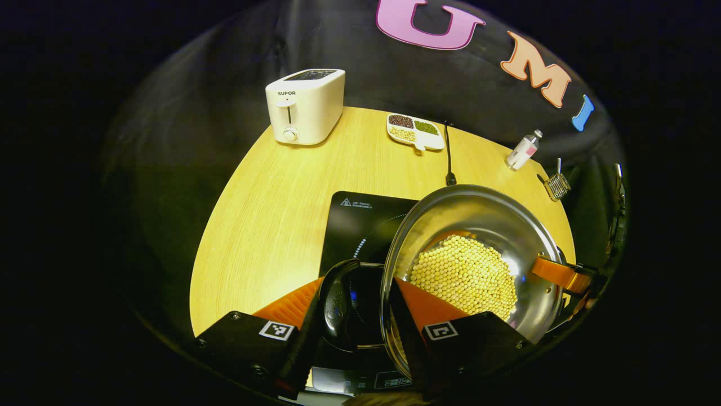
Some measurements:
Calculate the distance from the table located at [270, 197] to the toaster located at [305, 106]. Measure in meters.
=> Around 0.192 m, point to point.
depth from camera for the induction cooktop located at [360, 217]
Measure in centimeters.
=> I'd estimate 22.3 cm.
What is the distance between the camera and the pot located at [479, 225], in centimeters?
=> Approximately 20.1 cm.
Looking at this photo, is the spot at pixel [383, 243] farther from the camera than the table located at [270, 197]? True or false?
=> False
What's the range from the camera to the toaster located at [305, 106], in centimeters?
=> It's 26.3 cm away.
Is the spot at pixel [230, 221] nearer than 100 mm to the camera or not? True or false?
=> False
